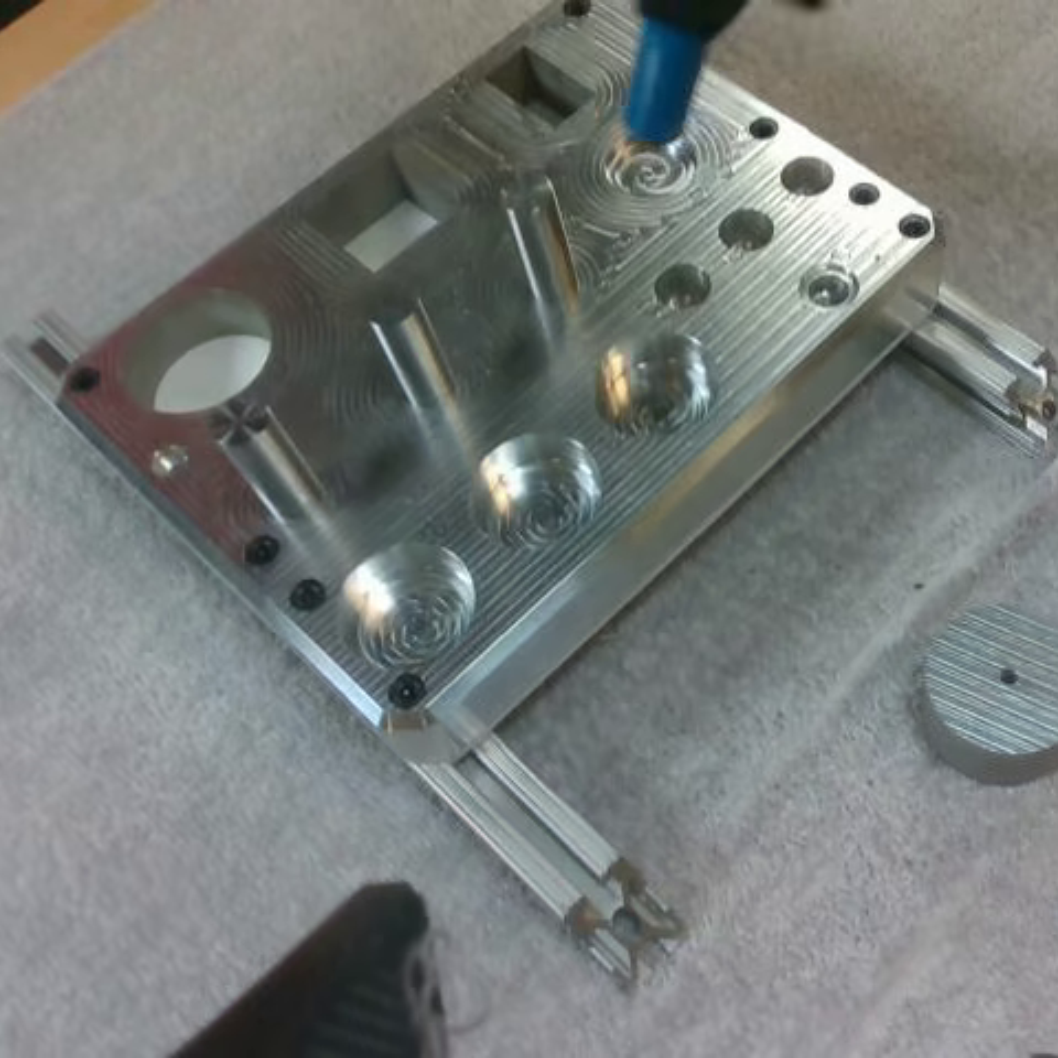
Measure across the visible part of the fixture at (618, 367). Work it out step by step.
Real size ≈ 24.4 cm
Edges: (317, 669), (836, 150)
Size in the image = √((836 − 317)² + (669 − 150)²) = 734 px
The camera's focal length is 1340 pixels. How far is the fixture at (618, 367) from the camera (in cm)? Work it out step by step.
Depth = focal length × real size / size in the image = 1340 × 24.4 / 734 = 44.5 cm
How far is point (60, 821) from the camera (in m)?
0.43
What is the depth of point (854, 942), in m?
0.40
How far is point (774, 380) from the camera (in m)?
0.42
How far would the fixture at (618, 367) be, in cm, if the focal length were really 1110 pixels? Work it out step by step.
Depth = focal length × real size / size in the image = 1110 × 24.4 / 734 = 36.9 cm
